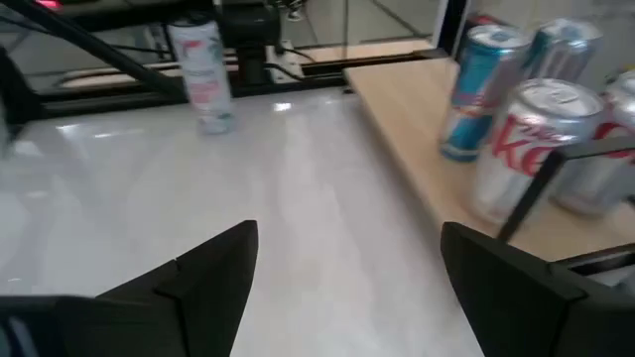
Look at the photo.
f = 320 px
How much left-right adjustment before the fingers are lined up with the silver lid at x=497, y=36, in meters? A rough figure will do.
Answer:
Probably 0.16 m right.
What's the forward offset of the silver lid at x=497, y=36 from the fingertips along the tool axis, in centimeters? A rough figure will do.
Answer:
The silver lid at x=497, y=36 is 24 cm ahead.
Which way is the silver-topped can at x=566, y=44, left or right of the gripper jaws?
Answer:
Right, I think.
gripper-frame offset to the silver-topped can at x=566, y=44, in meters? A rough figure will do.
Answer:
The gripper should go 0.22 m right, 0.07 m up and 0.24 m forward.
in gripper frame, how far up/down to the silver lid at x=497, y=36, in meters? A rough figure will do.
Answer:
For the arm to point straight at the silver lid at x=497, y=36, its up/down shift in gripper coordinates is 0.08 m up.
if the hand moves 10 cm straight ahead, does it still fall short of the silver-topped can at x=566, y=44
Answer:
Yep
